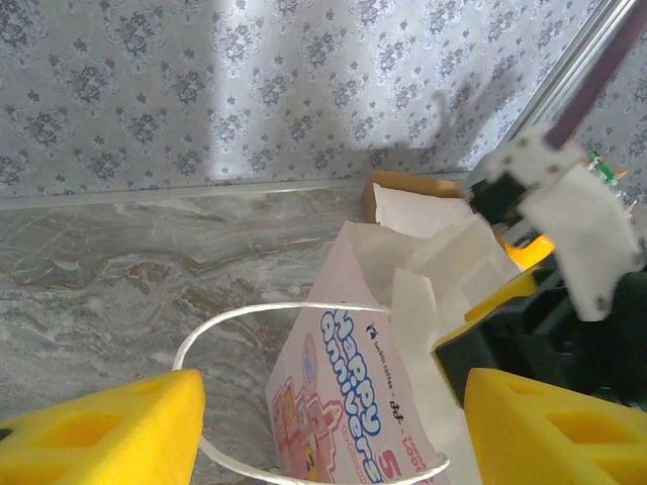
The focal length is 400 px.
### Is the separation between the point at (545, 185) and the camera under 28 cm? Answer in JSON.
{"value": true}

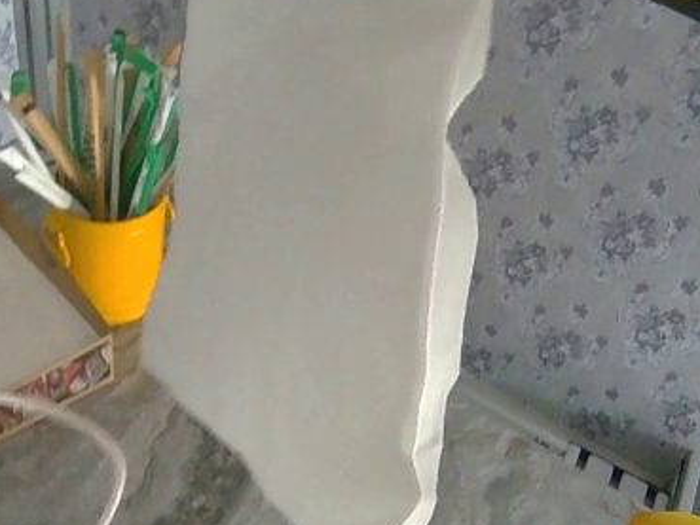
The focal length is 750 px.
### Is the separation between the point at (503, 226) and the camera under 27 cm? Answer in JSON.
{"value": false}

